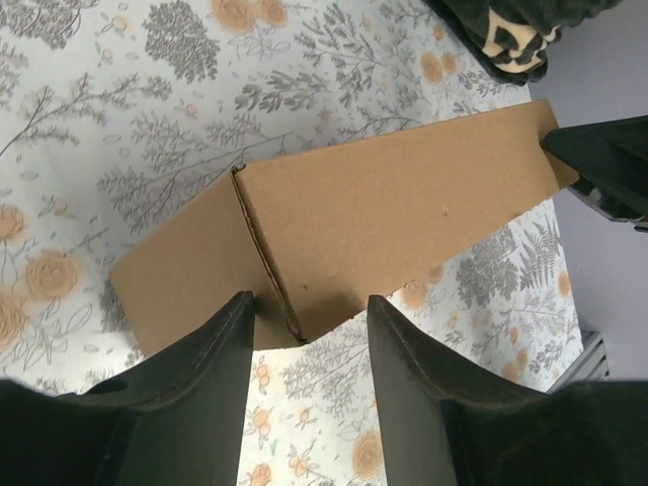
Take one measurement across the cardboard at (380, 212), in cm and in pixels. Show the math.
True size ≈ 27.1 cm
Edge pixels: (127, 314), (539, 149)
Size in the image = √((539 − 127)² + (314 − 149)²) = 444 px
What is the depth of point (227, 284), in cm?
16.2
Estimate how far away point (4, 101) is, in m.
0.26
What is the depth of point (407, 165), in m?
0.19
